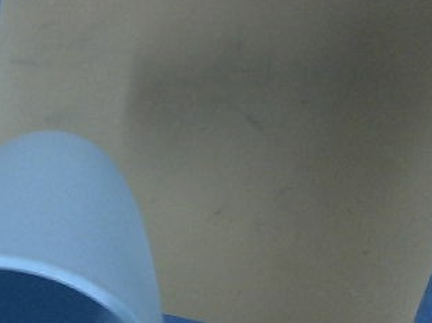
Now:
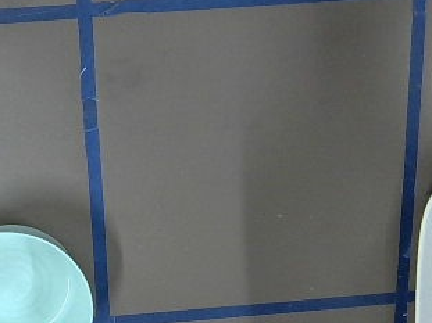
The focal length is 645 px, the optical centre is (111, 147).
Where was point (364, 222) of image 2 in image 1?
out of view
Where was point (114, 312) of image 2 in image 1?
out of view
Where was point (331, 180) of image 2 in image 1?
out of view
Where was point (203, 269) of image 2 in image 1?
out of view
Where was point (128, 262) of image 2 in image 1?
out of view
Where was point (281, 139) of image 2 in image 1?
out of view
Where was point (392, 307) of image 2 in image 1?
out of view
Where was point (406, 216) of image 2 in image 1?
out of view
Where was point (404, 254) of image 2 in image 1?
out of view
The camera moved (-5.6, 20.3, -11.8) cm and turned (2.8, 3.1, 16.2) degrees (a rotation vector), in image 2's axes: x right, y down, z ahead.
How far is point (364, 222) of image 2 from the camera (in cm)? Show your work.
Same point in image 1: out of view, so can't triangulate
Depth by eye ≈ 49.5 cm
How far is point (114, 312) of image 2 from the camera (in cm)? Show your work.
Same point in image 1: out of view, so can't triangulate
Depth by eye ≈ 50.1 cm
